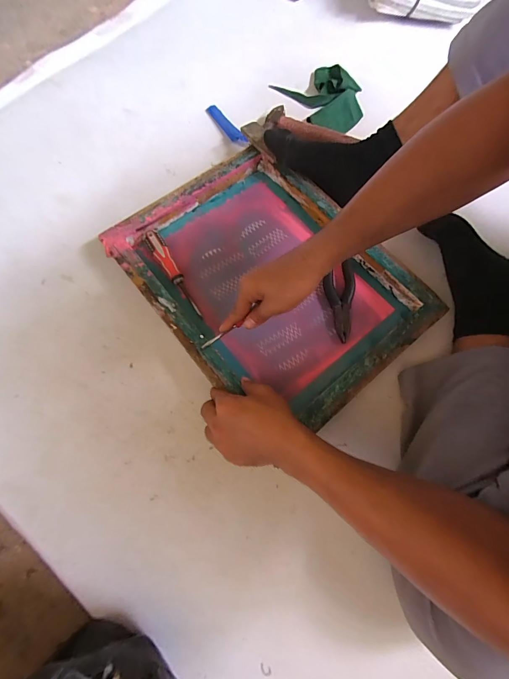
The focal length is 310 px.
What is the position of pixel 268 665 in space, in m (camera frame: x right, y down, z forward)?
(0.017, 0.379, 0.356)

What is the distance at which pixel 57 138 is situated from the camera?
23.18 inches

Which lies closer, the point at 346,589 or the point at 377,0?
the point at 346,589

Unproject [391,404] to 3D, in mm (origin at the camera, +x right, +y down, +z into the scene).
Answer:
(208, 99, 466)

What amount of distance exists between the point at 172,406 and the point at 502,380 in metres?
0.447

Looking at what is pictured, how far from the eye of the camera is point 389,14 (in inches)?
27.69

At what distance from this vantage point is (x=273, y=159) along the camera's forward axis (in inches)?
21.60

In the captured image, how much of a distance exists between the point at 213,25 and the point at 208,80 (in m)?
0.186

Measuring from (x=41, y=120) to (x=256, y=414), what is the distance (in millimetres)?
705

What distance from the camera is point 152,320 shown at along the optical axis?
1.596 ft

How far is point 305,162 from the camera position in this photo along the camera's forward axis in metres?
0.529

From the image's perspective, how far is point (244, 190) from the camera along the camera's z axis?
577 mm

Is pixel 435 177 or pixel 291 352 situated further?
pixel 291 352

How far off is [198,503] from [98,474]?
0.140m

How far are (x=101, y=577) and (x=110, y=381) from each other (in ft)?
0.807

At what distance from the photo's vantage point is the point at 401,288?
487 millimetres

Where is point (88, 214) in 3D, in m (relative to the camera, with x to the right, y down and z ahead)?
(-0.300, -0.226, 0.556)

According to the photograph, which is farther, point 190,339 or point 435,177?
point 190,339

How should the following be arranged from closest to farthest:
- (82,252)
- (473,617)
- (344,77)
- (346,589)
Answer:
1. (473,617)
2. (346,589)
3. (82,252)
4. (344,77)

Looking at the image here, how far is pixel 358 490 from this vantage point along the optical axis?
29.5 cm

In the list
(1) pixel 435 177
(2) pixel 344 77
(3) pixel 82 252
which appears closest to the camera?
(1) pixel 435 177

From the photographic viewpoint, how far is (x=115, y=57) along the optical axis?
2.217ft

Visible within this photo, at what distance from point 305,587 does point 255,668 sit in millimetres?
98
